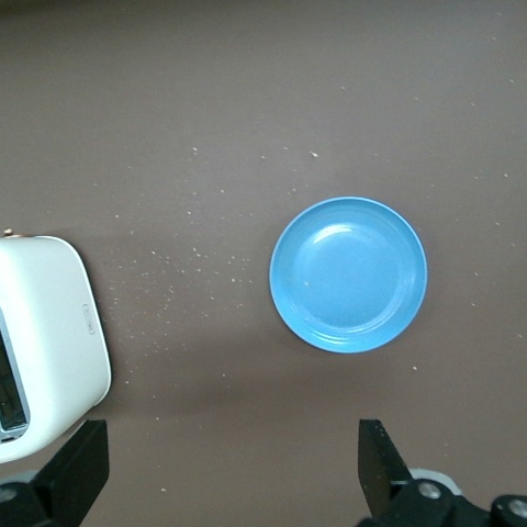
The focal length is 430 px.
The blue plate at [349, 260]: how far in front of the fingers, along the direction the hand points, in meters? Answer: 0.392 m.
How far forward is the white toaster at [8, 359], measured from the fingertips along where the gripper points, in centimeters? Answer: 25.3 cm.
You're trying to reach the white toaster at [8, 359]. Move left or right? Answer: Left.
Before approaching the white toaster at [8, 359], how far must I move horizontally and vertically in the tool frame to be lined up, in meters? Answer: 0.243 m left; 0.051 m down.
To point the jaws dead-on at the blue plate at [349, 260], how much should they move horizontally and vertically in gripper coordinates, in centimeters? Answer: 12.3 cm right; 3.8 cm up.
